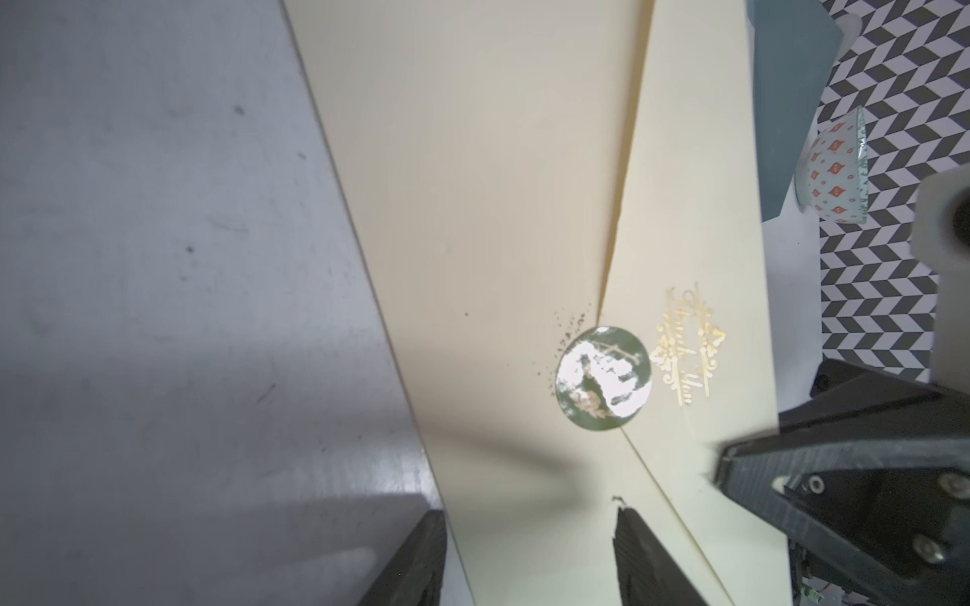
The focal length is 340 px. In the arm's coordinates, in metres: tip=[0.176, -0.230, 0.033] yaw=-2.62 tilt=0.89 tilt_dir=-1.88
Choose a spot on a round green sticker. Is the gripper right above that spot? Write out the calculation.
Round green sticker: at (604, 364)
Going straight down, the gripper lands at: (506, 513)
Gap right in the image ≈ 0.024 m
Gap up in the image ≈ 0.040 m
Image right, in the arm's axes = (cos(yaw), sin(yaw)) = (cos(-2.62), sin(-2.62)) = (-0.867, -0.498)
Image up, in the arm's axes = (-sin(yaw), cos(yaw)) = (0.498, -0.867)
Move = gap right * image right + gap up * image up = 0.024 * (-0.867, -0.498) + 0.040 * (0.498, -0.867) = (-0.001, -0.047) m
Goal = tip + move = (0.176, -0.230) + (-0.001, -0.047) = (0.175, -0.277) m
Distance to move = sqrt((-0.001)^2 + (-0.047)^2) = 0.047 m
Lined up (within 0.02 m)? 0.047 >= 0.02, so no
